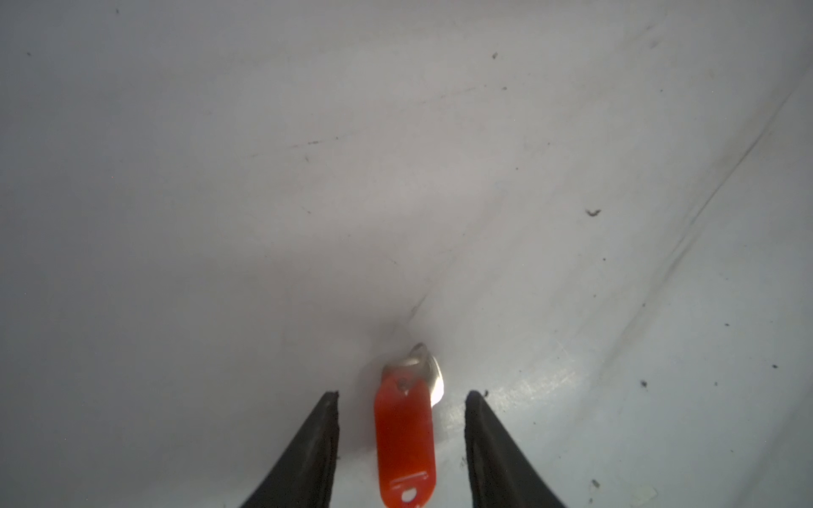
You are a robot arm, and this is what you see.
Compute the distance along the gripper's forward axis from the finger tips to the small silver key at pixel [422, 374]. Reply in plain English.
The small silver key at pixel [422, 374] is 2.0 cm ahead.
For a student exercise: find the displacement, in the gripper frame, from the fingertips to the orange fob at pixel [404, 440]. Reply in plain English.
0.2 cm to the right, 2.1 cm down and 0.4 cm forward in the gripper frame.
